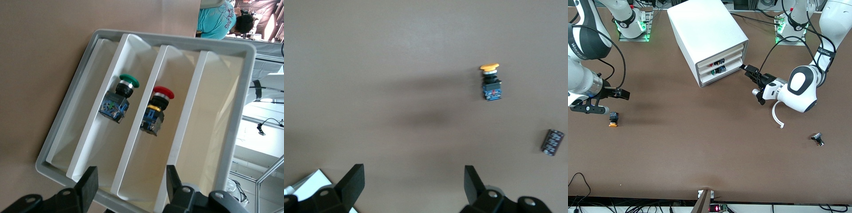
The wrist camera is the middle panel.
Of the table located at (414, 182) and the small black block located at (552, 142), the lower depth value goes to the small black block.
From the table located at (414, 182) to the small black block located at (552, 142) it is 37.8 centimetres.
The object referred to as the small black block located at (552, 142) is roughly 6.5 centimetres long.
